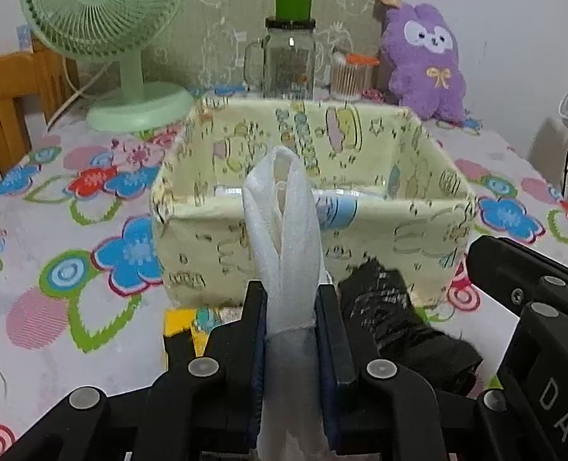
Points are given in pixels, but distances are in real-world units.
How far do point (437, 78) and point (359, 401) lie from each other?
57.3cm

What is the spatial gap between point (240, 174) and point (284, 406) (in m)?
0.281

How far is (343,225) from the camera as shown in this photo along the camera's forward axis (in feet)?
0.700

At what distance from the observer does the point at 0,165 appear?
0.654m

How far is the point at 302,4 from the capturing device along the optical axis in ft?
1.515

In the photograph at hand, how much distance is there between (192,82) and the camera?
642 mm

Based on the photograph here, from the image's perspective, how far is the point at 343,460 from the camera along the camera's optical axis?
18.6 cm

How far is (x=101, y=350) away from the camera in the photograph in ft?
0.762

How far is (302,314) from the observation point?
104 mm

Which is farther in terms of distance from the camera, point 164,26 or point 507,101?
point 507,101

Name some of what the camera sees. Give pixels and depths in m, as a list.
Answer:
- pale yellow fabric basket [220,251]: 0.220 m
- purple plush toy [424,63]: 0.531 m
- folded white cloth [286,232]: 0.104 m
- green lid [293,4]: 0.460 m
- cotton-swab holder [352,75]: 0.576 m
- green desk fan [104,6]: 0.350 m

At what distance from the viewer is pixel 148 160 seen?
0.433 meters

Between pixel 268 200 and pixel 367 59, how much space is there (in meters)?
0.526

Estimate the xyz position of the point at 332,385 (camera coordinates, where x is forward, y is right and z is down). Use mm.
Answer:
(77, 10, 33)

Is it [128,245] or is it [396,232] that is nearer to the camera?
[396,232]

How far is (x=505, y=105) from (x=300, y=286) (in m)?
0.835

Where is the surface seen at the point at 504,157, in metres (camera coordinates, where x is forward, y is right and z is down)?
(0.481, 0.316, -0.098)

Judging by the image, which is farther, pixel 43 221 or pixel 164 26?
pixel 164 26
